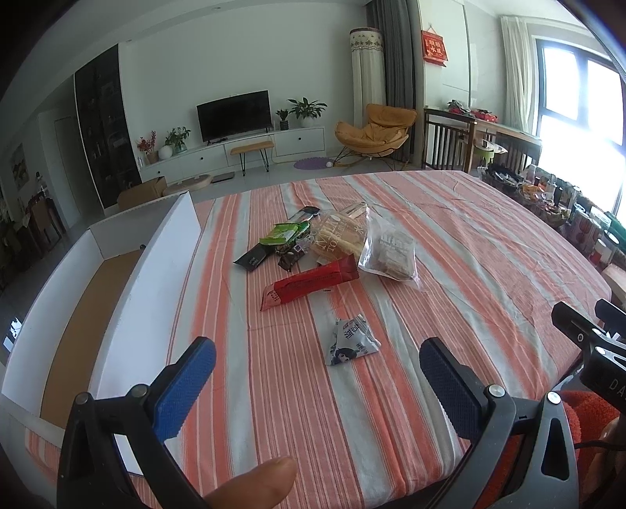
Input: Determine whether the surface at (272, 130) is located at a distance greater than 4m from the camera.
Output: no
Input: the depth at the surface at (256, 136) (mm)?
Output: 2430mm
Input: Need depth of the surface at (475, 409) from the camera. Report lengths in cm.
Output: 5.6cm
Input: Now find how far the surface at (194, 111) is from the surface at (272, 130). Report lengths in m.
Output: 1.037m
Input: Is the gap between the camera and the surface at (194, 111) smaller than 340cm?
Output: yes
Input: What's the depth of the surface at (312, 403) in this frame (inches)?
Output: 8.4in
